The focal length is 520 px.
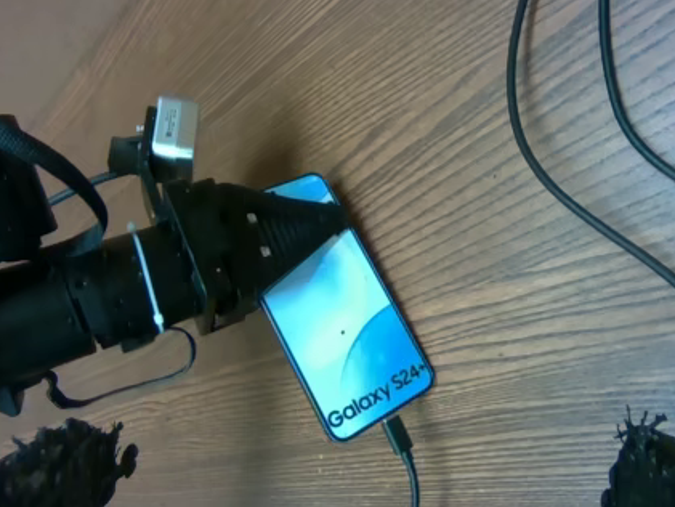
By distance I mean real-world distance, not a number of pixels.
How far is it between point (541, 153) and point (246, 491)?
36.2 centimetres

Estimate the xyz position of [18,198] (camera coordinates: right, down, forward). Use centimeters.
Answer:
(-15.0, -2.6, 25.4)

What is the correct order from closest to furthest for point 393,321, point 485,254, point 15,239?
point 15,239, point 485,254, point 393,321

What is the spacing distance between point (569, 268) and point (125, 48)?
18.98 inches

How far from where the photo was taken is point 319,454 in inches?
15.31

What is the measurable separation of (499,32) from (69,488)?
0.29m

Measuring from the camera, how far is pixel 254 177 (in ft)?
1.39

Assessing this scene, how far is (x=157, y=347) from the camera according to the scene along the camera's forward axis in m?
0.52

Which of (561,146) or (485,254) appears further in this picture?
(485,254)

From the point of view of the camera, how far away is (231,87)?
1.430 ft

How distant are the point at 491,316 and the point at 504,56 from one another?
14.7 cm

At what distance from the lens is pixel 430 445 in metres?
0.33

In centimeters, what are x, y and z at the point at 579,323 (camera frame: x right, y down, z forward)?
(12.8, 3.7, 26.5)

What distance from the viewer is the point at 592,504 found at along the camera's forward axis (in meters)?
0.26

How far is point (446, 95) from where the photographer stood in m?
0.31

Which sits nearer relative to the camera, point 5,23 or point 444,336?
point 444,336

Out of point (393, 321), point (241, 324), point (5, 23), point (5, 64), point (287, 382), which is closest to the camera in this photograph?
point (393, 321)

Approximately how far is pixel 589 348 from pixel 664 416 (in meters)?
0.05

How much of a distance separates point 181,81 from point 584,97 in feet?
1.16

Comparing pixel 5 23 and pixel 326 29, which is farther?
pixel 5 23

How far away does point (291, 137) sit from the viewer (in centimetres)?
39.5

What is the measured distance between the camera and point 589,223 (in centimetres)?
26.1

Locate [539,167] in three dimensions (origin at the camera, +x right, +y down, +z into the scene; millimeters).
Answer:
(109, -46, 273)
